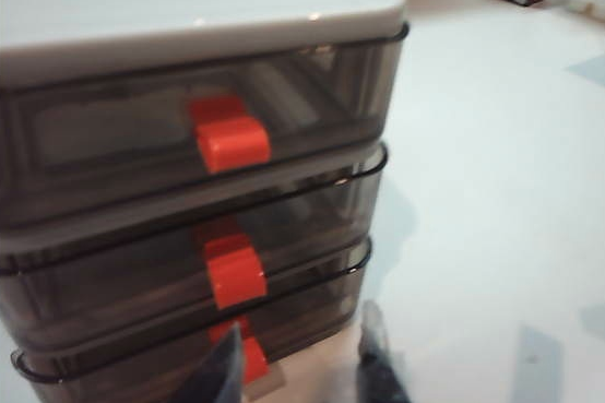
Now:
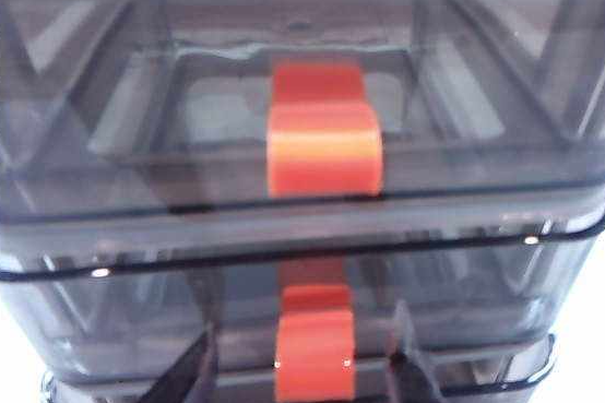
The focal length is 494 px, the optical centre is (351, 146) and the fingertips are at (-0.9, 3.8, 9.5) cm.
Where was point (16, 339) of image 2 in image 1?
out of view
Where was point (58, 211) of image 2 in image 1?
[62, 210]
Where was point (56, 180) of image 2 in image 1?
[61, 190]
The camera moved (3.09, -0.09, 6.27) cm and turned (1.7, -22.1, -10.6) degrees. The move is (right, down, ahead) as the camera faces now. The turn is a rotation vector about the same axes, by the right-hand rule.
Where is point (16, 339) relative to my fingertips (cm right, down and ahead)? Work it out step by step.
In image 1: out of view, so can't triangulate
Depth by eye ≈ 18.7 cm
Right of the camera = (x - centre x) * depth / focal length = (16 - 351) * 18.7 / 494 = -12.7 cm
Down from the camera = (y - centre y) * depth / focal length = (339 - 146) * 18.7 / 494 = 7.3 cm
From the fingertips = (right, down, depth) - fingertips = (-12.7, 7.3, 18.7) - (-0.9, 3.8, 9.5) = (-11.8, 3.5, 9.2) cm
Would closing now pinch that exact spot? no
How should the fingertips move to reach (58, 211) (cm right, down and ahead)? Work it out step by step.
In image 1: (62, 210)
Lens distortion: small
Without the rotation = (62, 210) rotated by (-1.7, 22.1, 10.6) degrees = (271, 185)
Parallax in x = 271 - 58 = 213 px
Pixels from centre = 271 - 351 = -80 px
Depth = (focal length * move right - pixels from centre * move ahead) / parallax = (494 * 3.09 - (-80) * 6.27) / 213 = (1526.46 - (-501.6)) / 213 = 2028.06 / 213 = 9.5 cm
Right of the camera = (x - centre x) * depth / focal length = (58 - 351) * 9.5 / 494 = -5.6 cm
Down from the camera = (y - centre y) * depth / focal length = (211 - 146) * 9.5 / 494 = 1.2 cm
From the fingertips = (right, down, depth) - fingertips = (-5.6, 1.2, 9.5) - (-0.9, 3.8, 9.5) = (-4.7, -2.6, 0.0) cm
Would closing now pinch that exact spot? no
